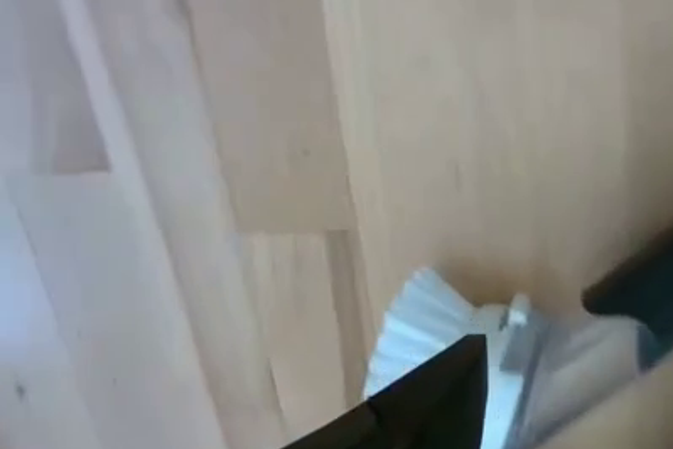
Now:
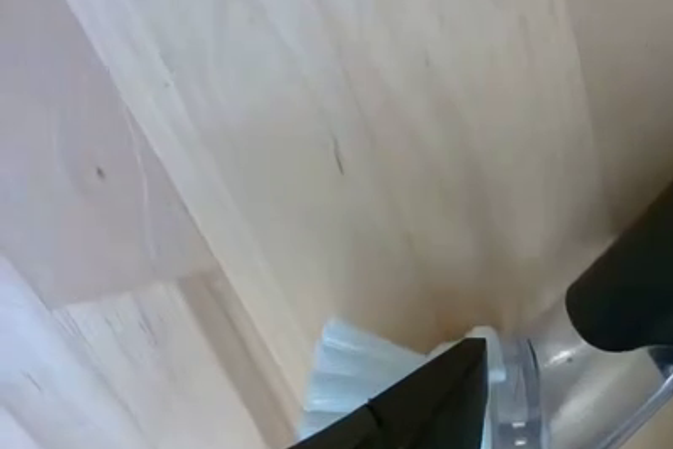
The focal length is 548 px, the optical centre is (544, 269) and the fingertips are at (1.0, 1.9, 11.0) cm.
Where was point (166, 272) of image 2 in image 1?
[320, 225]
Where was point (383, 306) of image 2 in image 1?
[458, 272]
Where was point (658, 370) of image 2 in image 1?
[640, 353]
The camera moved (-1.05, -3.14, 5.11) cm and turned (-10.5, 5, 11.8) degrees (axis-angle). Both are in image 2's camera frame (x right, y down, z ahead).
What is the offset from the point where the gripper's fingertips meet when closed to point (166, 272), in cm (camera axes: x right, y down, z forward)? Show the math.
Match in image 1: (320, 225)
Lens distortion: small
With the camera's turn undone = (320, 225) rotated by (10.5, -5, -11.8) degrees = (240, 174)
Parallax in y = 174 - 272 = -98 px
Pixels from centre = 174 - 269 = -95 px
Depth = (focal length · move down - pixels from centre · move ahead) / parallax = (548 · (-3.14) - (-95) · 5.11) / (-98) = (-1720.72 - (-485.45)) / (-98) = -1235.27 / (-98) = 12.6 cm
Right of the camera = (x - centre x) · depth / focal length = (166 - 544) · 12.6 / 548 = -8.7 cm
Down from the camera = (y - centre y) · depth / focal length = (272 - 269) · 12.6 / 548 = 0.1 cm
Offset = (right, down, depth) - fingertips = (-8.7, 0.1, 12.6) - (1.0, 1.9, 11.0) = (-9.7, -1.8, 1.6) cm
Between the fingers? no
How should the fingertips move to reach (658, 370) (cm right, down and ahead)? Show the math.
Match in image 1: (640, 353)
Lens distortion: small
With the camera's turn undone = (640, 353) rotated by (10.5, -5, -11.8) degrees = (596, 236)
Parallax in y = 236 - 370 = -134 px
Pixels from centre = 236 - 269 = -33 px
Depth = (focal length · move down - pixels from centre · move ahead) / parallax = (548 · (-3.14) - (-33) · 5.11) / (-134) = (-1720.72 - (-168.63)) / (-134) = -1552.09 / (-134) = 11.6 cm
Right of the camera = (x - centre x) · depth / focal length = (658 - 544) · 11.6 / 548 = 2.4 cm
Down from the camera = (y - centre y) · depth / focal length = (370 - 269) · 11.6 / 548 = 2.1 cm
Offset = (right, down, depth) - fingertips = (2.4, 2.1, 11.6) - (1.0, 1.9, 11.0) = (1.4, 0.2, 0.6) cm
Between the fingers? maybe
